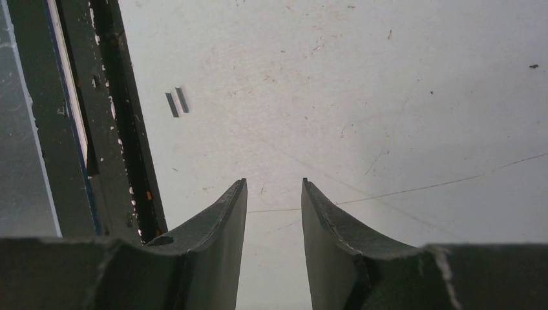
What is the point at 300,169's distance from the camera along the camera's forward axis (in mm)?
241

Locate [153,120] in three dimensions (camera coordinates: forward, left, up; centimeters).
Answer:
(28.2, 12.5, 3.5)

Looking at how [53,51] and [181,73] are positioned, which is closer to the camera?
[181,73]

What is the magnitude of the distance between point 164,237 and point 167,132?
223 millimetres

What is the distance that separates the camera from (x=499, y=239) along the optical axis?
0.656 ft

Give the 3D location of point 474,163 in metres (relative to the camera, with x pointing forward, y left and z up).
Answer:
(0.201, -0.144, -0.006)

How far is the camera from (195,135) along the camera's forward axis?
0.269 metres

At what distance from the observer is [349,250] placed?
6.1cm

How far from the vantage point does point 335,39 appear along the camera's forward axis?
22.2cm

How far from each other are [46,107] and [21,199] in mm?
129

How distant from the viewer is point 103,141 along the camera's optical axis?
0.303m

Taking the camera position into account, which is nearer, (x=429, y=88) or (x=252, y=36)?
(x=429, y=88)

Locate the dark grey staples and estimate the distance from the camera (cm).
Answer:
(177,102), 26.9 cm

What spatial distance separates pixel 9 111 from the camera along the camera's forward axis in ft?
1.117

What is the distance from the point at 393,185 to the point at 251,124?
0.422 ft

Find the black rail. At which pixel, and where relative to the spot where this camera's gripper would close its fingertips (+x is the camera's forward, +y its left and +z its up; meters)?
[123, 129], offset (0.148, 0.163, 0.044)

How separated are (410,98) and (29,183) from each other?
1.431 feet

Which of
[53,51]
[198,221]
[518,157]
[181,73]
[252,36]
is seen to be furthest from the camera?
[53,51]

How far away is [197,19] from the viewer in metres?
0.257
